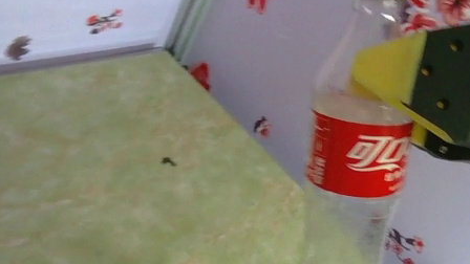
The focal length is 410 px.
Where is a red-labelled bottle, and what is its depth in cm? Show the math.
Pixel: (358, 162)
Opposite edges: (311, 141), (408, 150)
Apparent size = sqrt((408 - 311)^2 + (150 - 141)^2) = 97 px
Actual size ≈ 5.7 cm
Distance = focal length * actual size / apparent size = 410 * 5.7 / 97 = 24.1 cm
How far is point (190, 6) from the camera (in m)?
0.79
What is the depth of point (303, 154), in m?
0.80
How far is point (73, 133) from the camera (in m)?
0.56
